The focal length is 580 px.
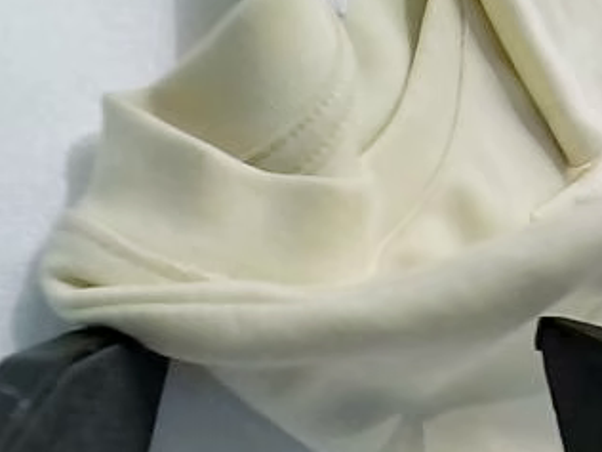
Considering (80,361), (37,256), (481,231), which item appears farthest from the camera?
(481,231)

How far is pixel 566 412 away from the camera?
0.264 feet

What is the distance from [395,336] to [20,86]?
2.80 inches

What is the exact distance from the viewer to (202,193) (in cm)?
9.2

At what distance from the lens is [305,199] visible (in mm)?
101

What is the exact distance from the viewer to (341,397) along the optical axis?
0.10 meters

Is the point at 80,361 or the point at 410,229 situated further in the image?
the point at 410,229

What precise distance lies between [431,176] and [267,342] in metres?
0.06

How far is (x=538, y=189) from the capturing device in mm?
147

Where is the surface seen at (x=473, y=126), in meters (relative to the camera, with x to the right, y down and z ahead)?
(0.042, -0.024, 0.141)

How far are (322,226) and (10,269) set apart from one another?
48mm

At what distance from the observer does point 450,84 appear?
14.1cm

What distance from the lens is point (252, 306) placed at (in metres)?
0.08

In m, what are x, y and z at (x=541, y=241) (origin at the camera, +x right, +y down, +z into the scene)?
(0.044, 0.003, 0.103)

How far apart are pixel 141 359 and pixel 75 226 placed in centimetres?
2.1

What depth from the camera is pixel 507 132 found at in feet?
0.48

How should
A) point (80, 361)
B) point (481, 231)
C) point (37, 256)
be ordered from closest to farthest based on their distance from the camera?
point (80, 361) < point (37, 256) < point (481, 231)

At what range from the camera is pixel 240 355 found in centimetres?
8.2

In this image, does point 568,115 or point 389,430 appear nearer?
point 389,430

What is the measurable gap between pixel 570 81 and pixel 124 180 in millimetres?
121

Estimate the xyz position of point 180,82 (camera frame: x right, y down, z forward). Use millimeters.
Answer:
(-19, -22, 99)

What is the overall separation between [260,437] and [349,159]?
0.05 metres
